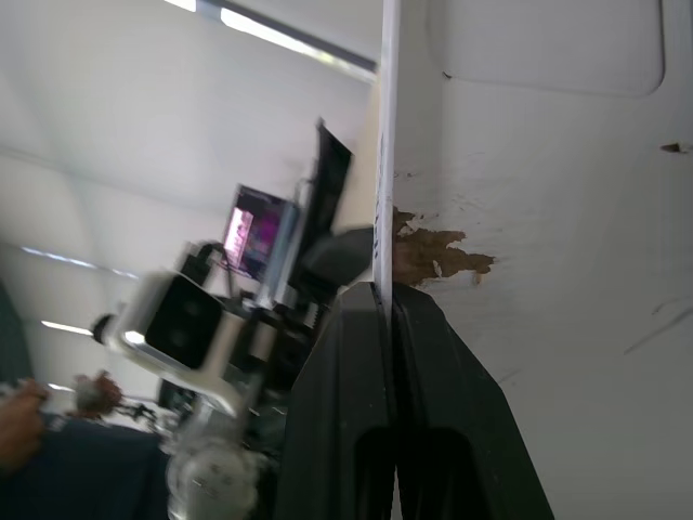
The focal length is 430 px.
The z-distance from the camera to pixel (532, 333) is 107 mm.
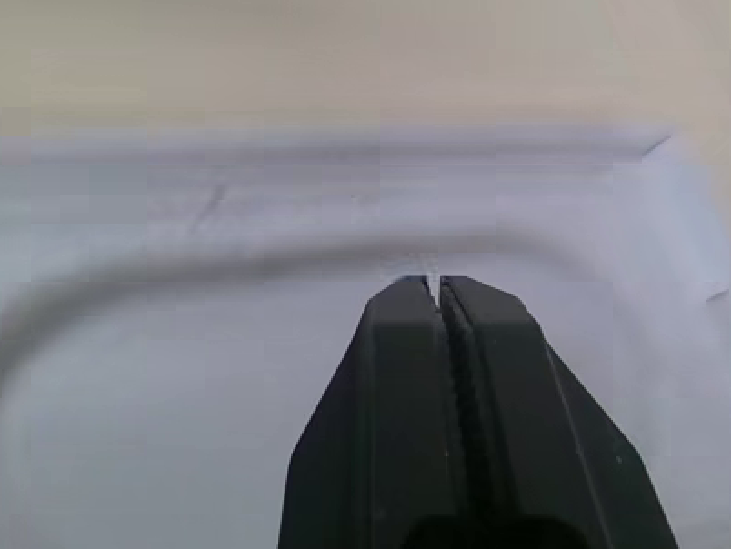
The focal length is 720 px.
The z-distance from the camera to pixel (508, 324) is 75 mm.
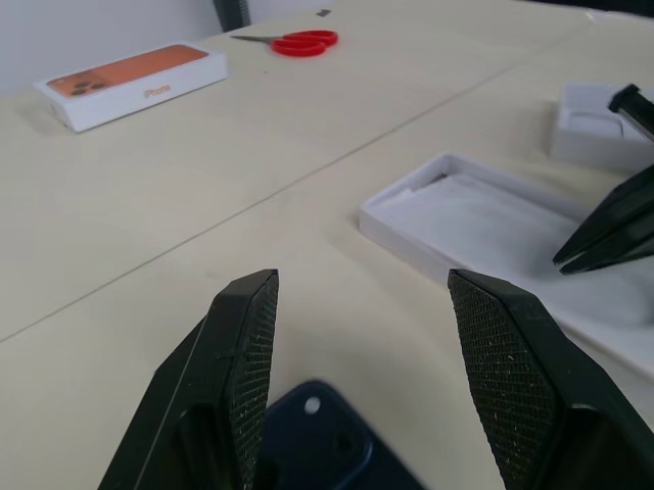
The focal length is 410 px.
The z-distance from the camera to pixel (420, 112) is 378 mm.
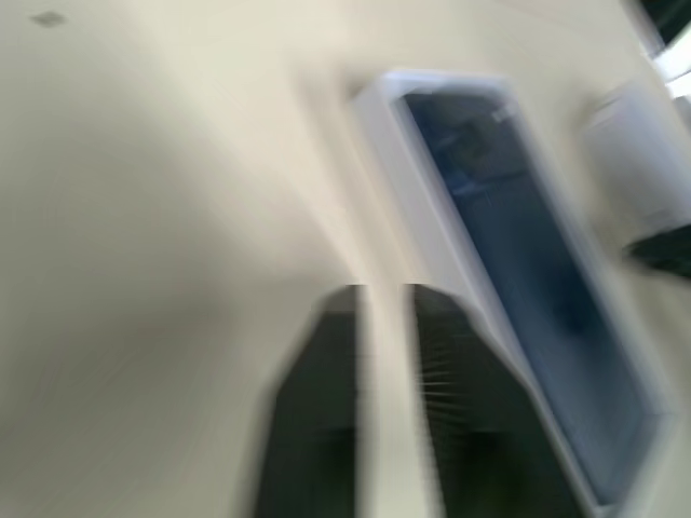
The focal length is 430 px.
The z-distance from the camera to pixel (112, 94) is 105 mm.
